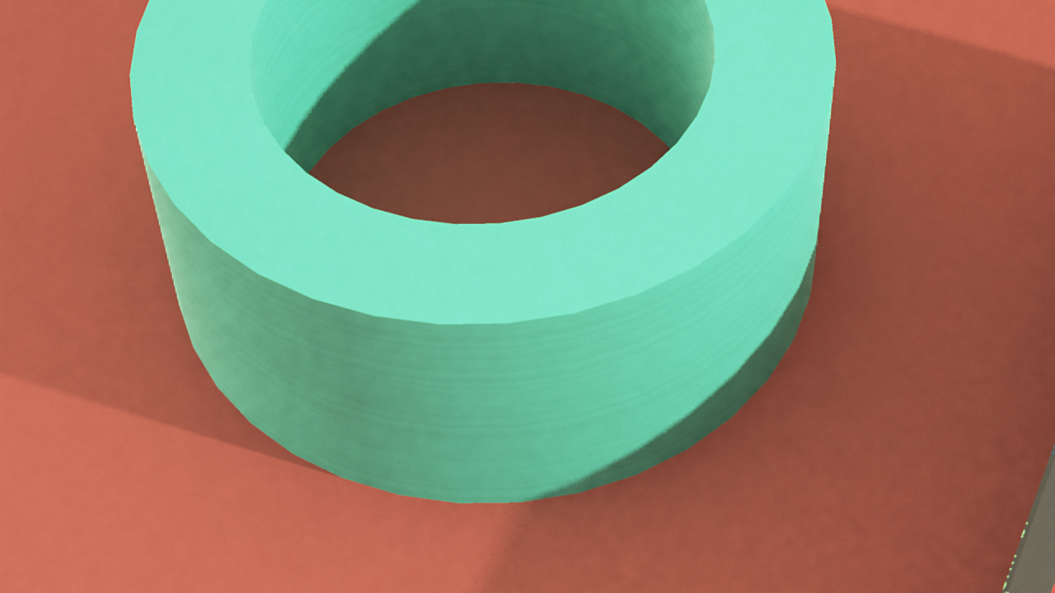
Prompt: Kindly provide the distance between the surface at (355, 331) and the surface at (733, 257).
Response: 5.9 cm.

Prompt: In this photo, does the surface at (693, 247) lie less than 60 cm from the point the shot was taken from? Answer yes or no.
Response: Yes.

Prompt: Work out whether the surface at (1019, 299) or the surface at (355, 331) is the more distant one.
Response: The surface at (1019, 299).

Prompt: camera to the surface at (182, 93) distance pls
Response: 36.9 cm.

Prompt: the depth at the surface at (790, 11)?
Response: 37.6 cm.

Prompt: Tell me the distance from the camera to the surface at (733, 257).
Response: 34.9 cm.

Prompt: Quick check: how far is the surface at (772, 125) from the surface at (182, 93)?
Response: 9.5 cm.

